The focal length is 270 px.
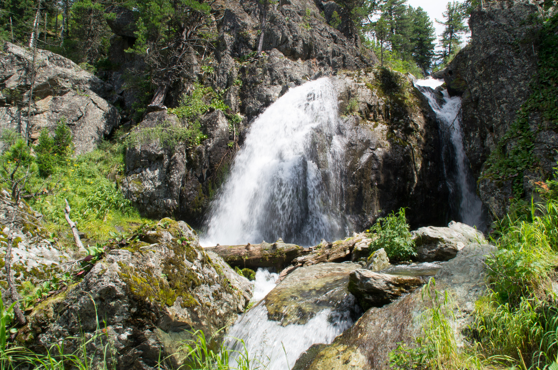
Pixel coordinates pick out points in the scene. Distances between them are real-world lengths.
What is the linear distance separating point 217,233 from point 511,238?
8.60 meters

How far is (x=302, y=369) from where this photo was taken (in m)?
2.75

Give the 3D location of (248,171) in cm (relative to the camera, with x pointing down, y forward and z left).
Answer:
(-52, 1045, 119)

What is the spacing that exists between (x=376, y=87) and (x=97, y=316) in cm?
1156

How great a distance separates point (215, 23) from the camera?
657 inches

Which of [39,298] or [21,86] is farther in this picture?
[21,86]

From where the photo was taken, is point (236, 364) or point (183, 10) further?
point (183, 10)

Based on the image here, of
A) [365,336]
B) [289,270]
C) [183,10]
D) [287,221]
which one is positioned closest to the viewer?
[365,336]

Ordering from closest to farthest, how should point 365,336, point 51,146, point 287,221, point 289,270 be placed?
point 365,336 → point 289,270 → point 287,221 → point 51,146

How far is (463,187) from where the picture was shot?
10.0 meters

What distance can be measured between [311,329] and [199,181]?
8.64 m

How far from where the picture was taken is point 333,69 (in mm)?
15805

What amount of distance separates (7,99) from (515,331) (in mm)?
17455

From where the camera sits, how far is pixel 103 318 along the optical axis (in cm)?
270

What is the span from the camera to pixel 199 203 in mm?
10750

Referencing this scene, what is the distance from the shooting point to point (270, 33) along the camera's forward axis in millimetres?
15562

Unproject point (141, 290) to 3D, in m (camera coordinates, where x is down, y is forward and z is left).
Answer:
(1.19, 2.97, 1.55)

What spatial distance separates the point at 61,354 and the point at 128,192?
958 cm

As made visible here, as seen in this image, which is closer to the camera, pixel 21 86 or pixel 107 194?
pixel 107 194

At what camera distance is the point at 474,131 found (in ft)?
29.1

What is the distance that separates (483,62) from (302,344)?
9842 millimetres

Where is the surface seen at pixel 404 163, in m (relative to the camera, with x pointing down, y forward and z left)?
(-0.77, 9.34, -4.42)

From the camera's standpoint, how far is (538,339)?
6.69 feet
